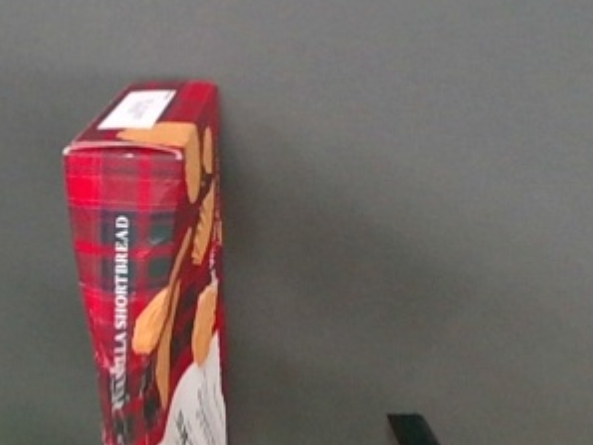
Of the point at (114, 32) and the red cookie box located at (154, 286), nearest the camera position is the red cookie box located at (154, 286).
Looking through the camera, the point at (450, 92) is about 35.2 centimeters away.
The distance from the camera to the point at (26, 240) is 37.5 centimeters.
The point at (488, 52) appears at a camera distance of 34.5 centimeters.
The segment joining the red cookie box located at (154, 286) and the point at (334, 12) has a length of 14.6 centimeters.
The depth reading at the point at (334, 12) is 33.7 centimeters.
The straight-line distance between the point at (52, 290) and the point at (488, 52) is 23.8 centimeters.
